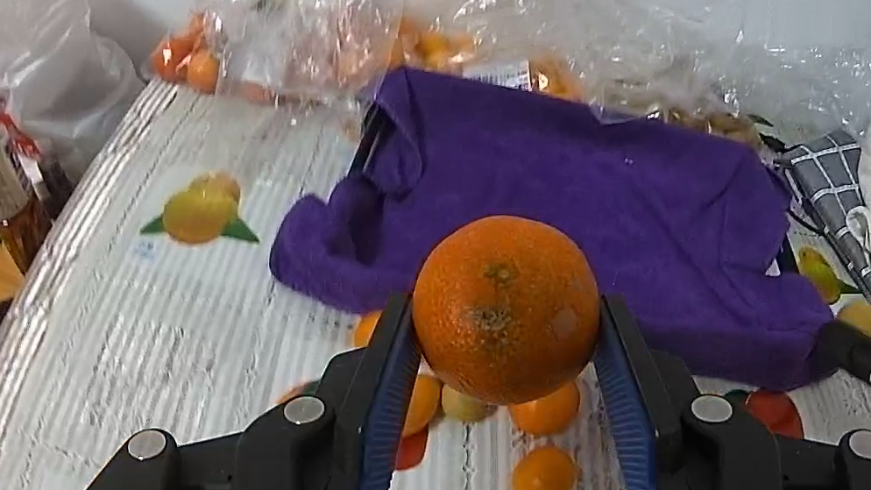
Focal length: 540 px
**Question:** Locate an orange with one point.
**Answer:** [506, 308]

